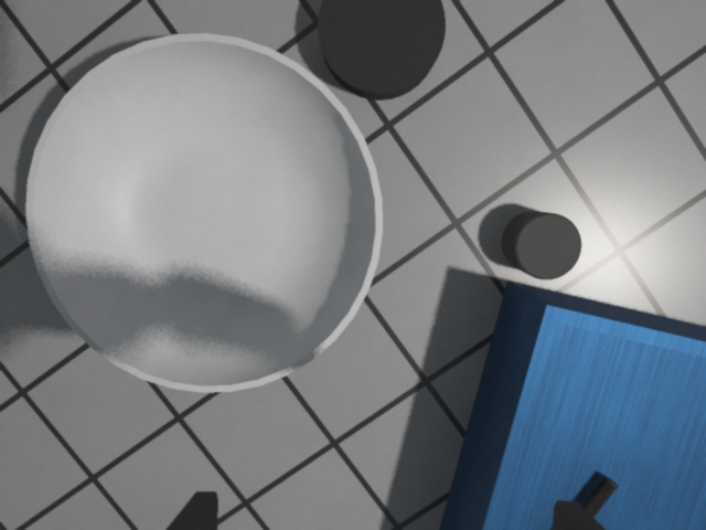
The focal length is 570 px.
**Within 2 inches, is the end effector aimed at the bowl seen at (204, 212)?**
nope

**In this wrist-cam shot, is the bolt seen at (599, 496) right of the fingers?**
yep

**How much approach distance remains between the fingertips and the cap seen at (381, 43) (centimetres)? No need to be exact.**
13 centimetres

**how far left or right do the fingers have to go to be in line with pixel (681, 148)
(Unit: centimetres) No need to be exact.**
right by 15 centimetres

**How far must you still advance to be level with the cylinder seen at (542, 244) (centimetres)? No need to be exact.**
13 centimetres

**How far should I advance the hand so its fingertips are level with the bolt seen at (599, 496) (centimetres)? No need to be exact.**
14 centimetres

